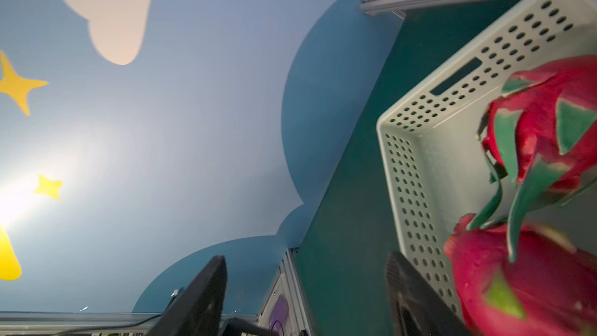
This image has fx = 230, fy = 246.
Measure the sideways offset of the red dragon fruit near <546, 303> from the jaws. Report lengths in inches. Number only. Use signs: + is right.
=> 6.7
I want to point straight at the red dragon fruit near <546, 303>. In my camera view, up or down?
=> down
Moving forward 3.1 in along where it's aimed, does the hand stay short of the red dragon fruit near <546, 303>? Reply YES or NO.
=> NO
